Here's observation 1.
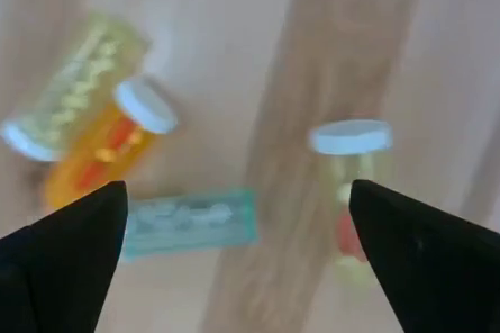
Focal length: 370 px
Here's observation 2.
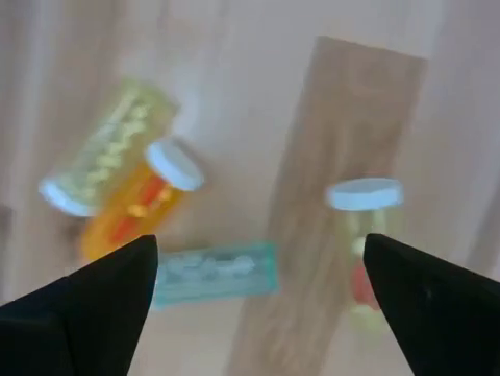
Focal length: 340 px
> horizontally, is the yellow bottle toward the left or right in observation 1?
left
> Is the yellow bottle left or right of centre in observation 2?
left
